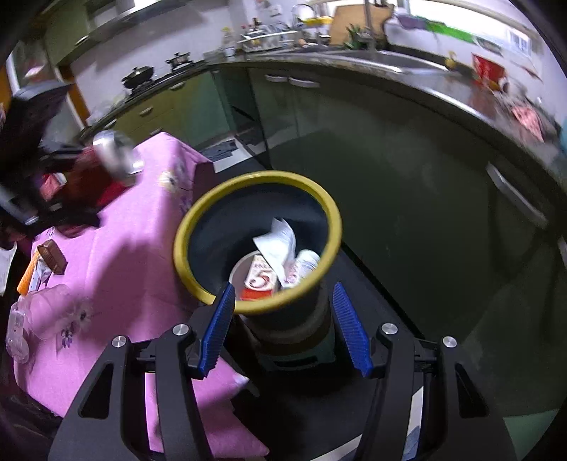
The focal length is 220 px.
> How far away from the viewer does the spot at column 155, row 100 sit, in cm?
The camera is separated from the spot at column 155, row 100 by 130.9 cm.
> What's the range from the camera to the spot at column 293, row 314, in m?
In camera coordinates, the spot at column 293, row 314 has a depth of 0.425 m.
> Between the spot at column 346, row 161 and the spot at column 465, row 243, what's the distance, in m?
From the spot at column 346, row 161 to the spot at column 465, row 243 it is 0.406 m.
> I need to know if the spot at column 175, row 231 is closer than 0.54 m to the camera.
yep
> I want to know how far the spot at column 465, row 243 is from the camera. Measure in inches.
From the viewpoint of this photo, the spot at column 465, row 243 is 12.9 in away.
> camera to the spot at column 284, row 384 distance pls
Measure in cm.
Relative to the camera, the spot at column 284, row 384 sits at a depth of 67.2 cm.
